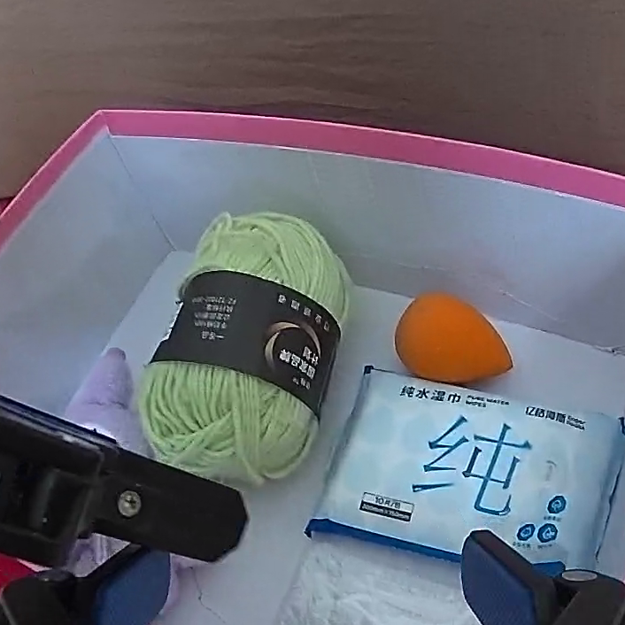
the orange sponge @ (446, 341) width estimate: 47 millimeters.
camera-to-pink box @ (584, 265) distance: 260 millimeters.
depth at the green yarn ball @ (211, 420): 258 millimeters.
